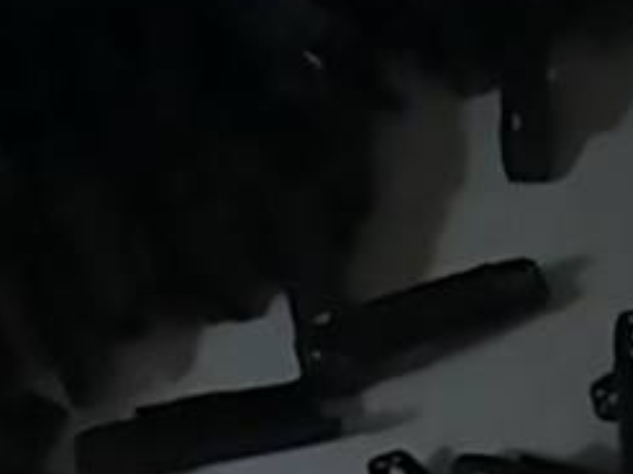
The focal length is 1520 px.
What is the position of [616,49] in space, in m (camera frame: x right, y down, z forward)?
(0.096, -0.060, 0.479)

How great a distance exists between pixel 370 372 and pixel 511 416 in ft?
0.131

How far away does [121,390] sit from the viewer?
0.406m

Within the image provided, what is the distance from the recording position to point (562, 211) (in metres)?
0.440

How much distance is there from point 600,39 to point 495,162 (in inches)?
2.39

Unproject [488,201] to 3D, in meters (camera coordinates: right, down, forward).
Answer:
(0.050, -0.011, 0.444)

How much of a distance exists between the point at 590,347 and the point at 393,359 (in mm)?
53

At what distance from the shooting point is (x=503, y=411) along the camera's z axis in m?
0.394

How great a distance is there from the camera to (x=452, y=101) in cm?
47.5

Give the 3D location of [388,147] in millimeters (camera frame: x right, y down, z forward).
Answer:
(22, -27, 457)

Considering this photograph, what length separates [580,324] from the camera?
41.3 centimetres

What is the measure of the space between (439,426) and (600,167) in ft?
0.343

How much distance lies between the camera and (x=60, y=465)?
391 millimetres

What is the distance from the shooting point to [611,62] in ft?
1.562

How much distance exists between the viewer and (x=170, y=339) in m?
0.415

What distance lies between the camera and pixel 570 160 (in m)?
0.452

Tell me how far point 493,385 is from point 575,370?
2.2 centimetres

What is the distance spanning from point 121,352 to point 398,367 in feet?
0.241
